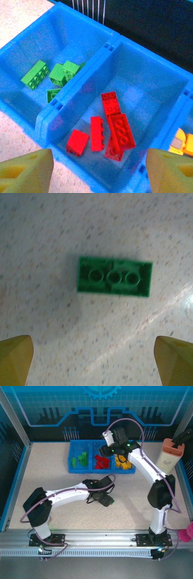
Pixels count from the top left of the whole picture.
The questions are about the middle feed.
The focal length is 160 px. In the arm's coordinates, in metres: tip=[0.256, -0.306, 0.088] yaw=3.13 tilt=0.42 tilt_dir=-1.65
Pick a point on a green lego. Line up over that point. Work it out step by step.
Green lego: pixel (114, 277)
Where the gripper would land: (91, 314)
Offset right in the image ≈ 0.021 m
Offset up in the image ≈ 0.038 m
Image right, in the arm's axes = (cos(yaw), sin(yaw)) = (cos(3.13), sin(3.13)) = (-1.000, 0.012)
Image up, in the arm's axes = (-sin(yaw), cos(yaw)) = (-0.012, -1.000)
Move = offset right × image right + offset up × image up = 0.021 × (-1.000, 0.012) + 0.038 × (-0.012, -1.000) = (-0.021, -0.038) m
Goal = tip + move = (0.256, -0.306) + (-0.021, -0.038) = (0.235, -0.344) m
Length of the move = √((-0.021)² + (-0.038)²) = 0.043 m
Lined up before moving (within 0.02 m)? 0.043 ≥ 0.02, so no
